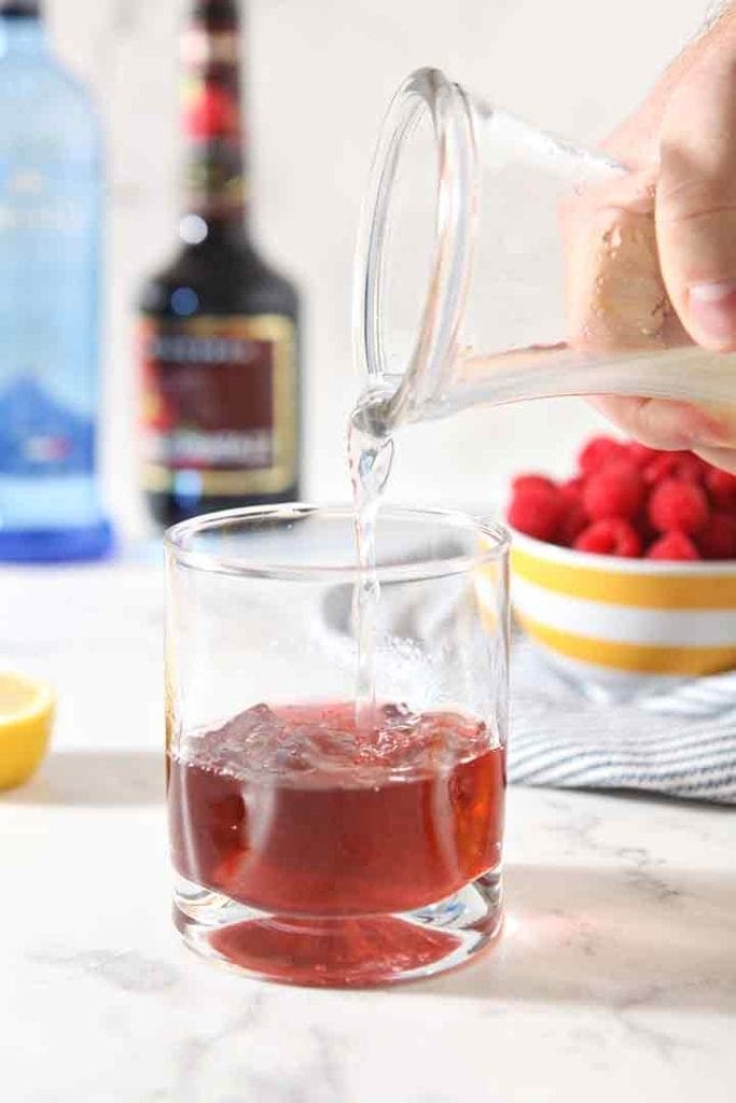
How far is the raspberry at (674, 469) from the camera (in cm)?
99.8
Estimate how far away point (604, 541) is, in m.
0.987
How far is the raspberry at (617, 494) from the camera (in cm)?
99.2
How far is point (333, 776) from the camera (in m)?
0.776
